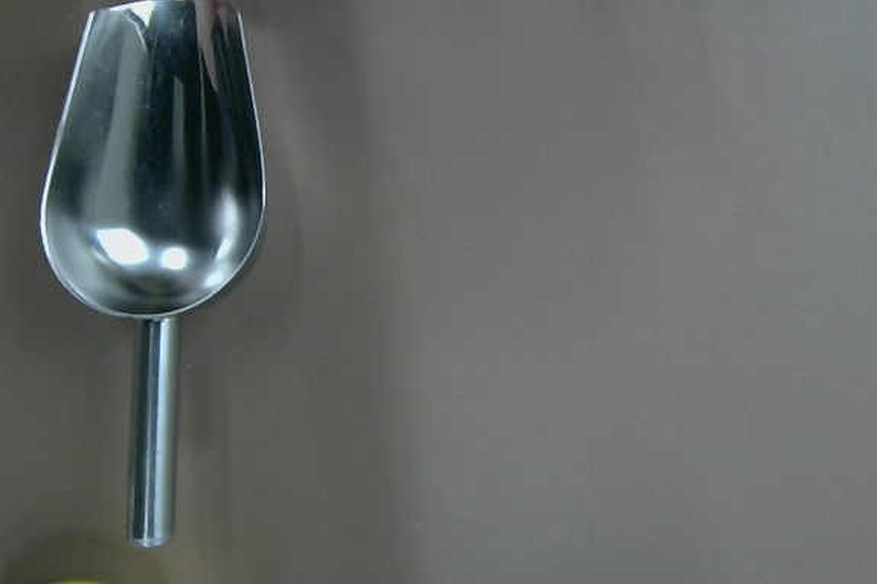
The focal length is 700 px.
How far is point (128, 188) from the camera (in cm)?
31.5
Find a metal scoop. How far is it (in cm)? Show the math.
Position in the image: (153, 173)
Opposite edges: (43, 242), (228, 285)
Apparent size = √((228 − 43)² + (285 − 242)²) = 190 px
Real size ≈ 8.2 cm
Distance from the camera = focal length × real size ÷ apparent size = 700 × 8.2 ÷ 190 = 30.2 cm
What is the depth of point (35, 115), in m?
0.344
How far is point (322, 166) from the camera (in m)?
0.341
